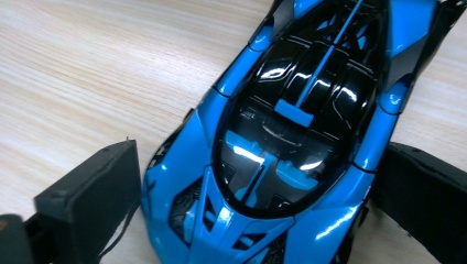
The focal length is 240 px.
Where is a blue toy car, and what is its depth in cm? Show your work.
Location: (260, 175)
Edge pixels: (214, 86), (377, 162)
Size in pixels = sqrt((377 - 214)^2 + (162 - 86)^2) = 180 px
Physical size ≈ 5.8 cm
Distance = focal length * physical size / size in pixels = 240 * 5.8 / 180 = 7.7 cm
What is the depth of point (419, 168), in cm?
6.5
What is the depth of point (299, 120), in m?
0.08
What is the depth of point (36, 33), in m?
0.14
